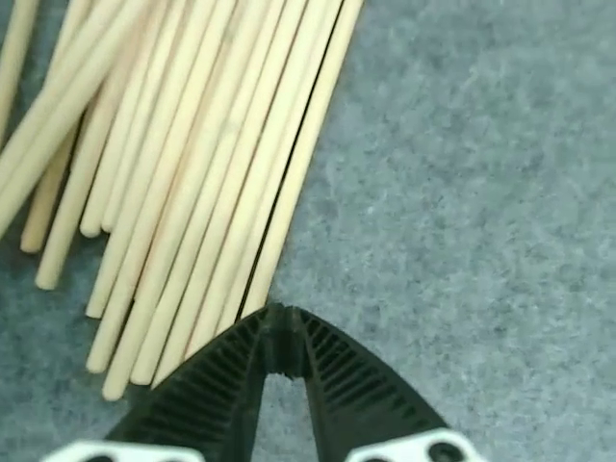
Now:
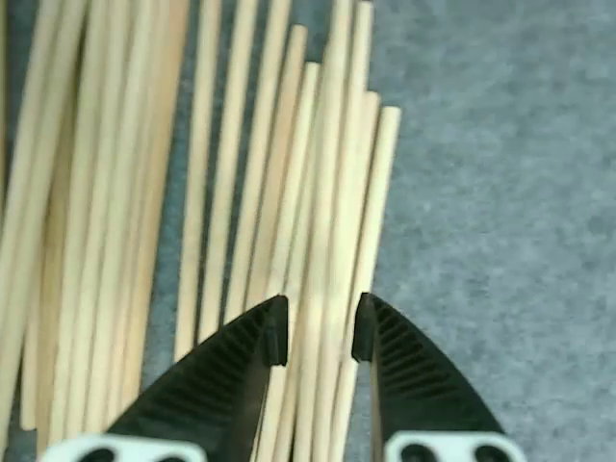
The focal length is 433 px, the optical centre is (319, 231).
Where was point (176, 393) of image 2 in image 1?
on the gripper
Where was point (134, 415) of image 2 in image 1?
on the gripper
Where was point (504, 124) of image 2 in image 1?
out of view
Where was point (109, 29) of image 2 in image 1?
out of view
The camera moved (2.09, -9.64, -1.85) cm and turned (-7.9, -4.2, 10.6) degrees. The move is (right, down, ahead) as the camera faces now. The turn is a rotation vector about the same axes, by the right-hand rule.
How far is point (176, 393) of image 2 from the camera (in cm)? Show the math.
Same point in image 1: it moves with the camera, so can't triangulate
Estimated depth ≈ 9.0 cm
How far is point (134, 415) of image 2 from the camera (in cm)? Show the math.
Same point in image 1: it moves with the camera, so can't triangulate
Estimated depth ≈ 8.3 cm
